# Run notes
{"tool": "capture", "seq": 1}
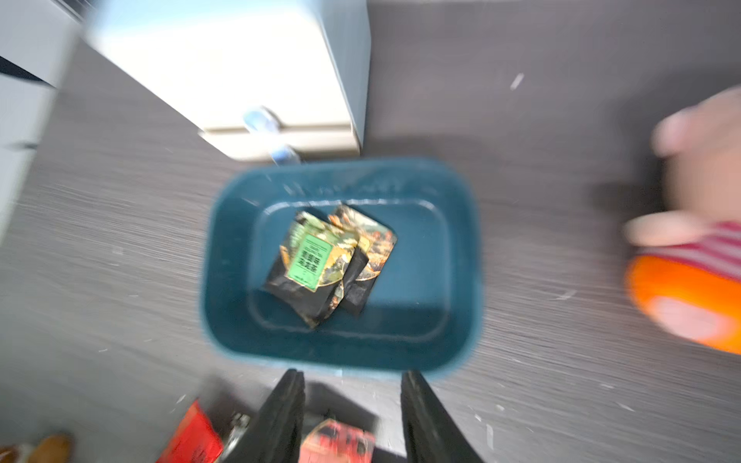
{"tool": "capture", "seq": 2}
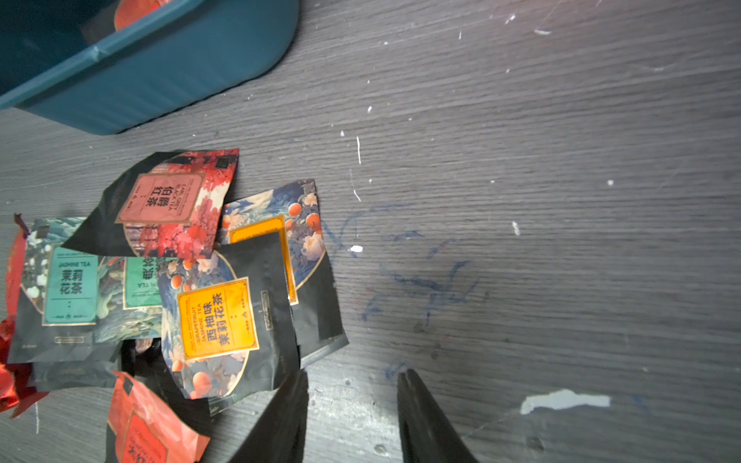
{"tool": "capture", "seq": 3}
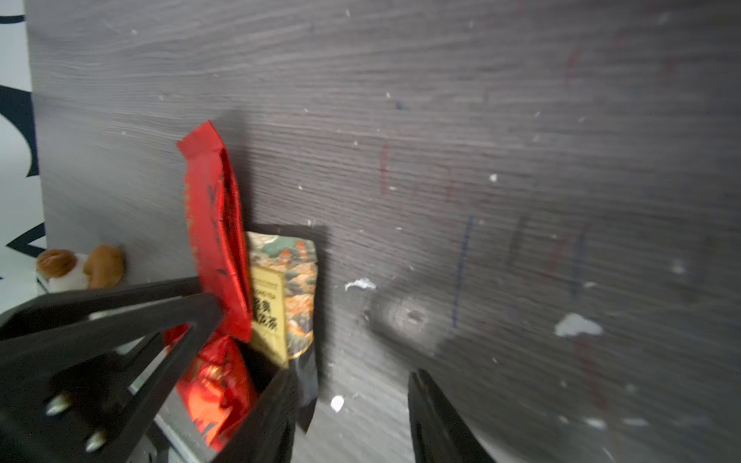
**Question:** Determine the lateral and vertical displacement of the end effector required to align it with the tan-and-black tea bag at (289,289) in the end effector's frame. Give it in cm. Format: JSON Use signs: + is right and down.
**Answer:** {"right_cm": -3.4, "down_cm": -1.2}

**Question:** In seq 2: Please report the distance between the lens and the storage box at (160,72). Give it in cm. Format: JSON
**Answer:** {"value_cm": 16.0}

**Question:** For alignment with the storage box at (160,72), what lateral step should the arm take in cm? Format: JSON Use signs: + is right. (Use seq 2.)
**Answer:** {"right_cm": -12.4}

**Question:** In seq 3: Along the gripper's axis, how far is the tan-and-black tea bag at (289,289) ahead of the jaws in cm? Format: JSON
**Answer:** {"value_cm": 3.5}

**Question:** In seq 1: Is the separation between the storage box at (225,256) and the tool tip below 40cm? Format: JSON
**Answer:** {"value": true}

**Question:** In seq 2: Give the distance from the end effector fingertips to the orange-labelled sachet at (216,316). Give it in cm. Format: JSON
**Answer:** {"value_cm": 9.2}

